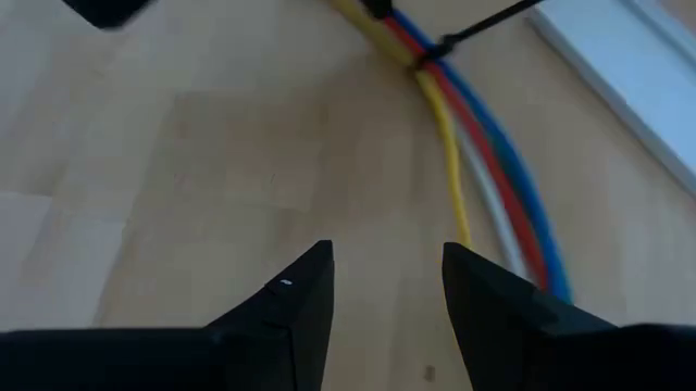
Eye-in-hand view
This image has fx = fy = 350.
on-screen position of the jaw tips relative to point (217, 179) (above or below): below
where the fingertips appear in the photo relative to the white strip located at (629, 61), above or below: below
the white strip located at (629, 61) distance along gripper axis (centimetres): 9.5
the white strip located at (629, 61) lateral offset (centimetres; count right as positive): 13.0
